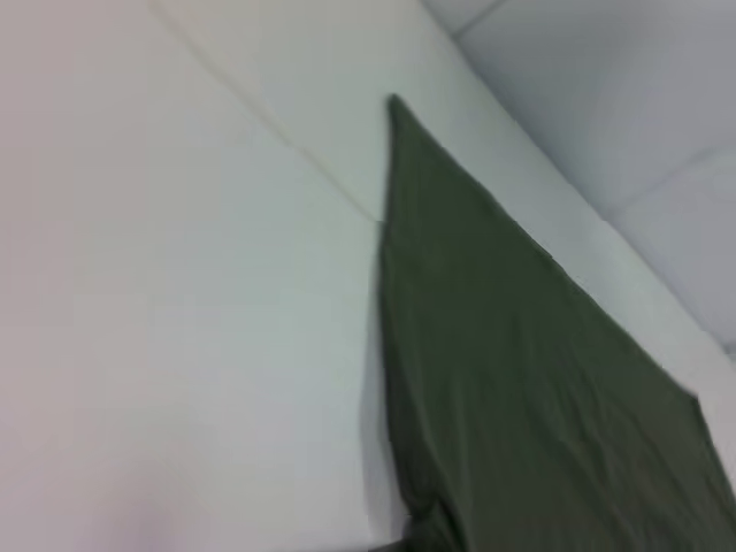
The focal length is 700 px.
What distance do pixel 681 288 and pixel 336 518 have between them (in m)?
1.053

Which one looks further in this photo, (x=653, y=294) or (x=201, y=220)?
(x=653, y=294)

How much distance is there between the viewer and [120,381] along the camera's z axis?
23.0 centimetres

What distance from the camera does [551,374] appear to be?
1.736 feet

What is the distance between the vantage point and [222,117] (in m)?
0.377

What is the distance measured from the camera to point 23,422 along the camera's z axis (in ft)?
0.646

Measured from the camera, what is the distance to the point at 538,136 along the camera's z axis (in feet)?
3.340

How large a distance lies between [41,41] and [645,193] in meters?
0.955

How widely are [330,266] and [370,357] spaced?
0.181ft

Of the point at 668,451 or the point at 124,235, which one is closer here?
the point at 124,235

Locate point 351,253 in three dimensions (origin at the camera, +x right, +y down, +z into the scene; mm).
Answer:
(-5, -16, 403)

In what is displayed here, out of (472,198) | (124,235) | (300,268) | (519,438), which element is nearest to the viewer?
(124,235)

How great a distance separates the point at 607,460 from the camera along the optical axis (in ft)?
1.679

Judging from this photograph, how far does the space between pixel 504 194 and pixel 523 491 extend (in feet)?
1.313

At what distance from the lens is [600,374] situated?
61.8cm

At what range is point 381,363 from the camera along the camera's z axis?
358 millimetres

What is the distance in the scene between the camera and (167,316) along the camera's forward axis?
0.262m

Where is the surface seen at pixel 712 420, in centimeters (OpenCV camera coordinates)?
(42.3, 16.8, 85.1)

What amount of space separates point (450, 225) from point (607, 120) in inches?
22.17

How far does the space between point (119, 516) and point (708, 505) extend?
580 millimetres

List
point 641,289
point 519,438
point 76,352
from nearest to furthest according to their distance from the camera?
point 76,352, point 519,438, point 641,289

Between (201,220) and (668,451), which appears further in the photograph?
(668,451)

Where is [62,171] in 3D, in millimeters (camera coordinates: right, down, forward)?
(-111, -41, 263)
